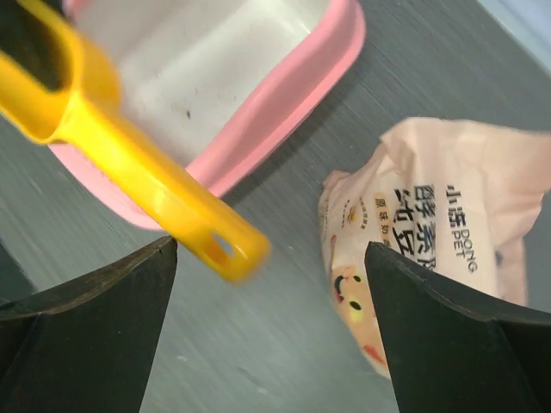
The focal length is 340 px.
Nudging the yellow scoop at [79, 115] so it sits further from the image's vertical centre line means moving it which way, right or left?
left
Would pulling the yellow scoop at [79, 115] to the right bring it closer to the centre of the photo?
yes
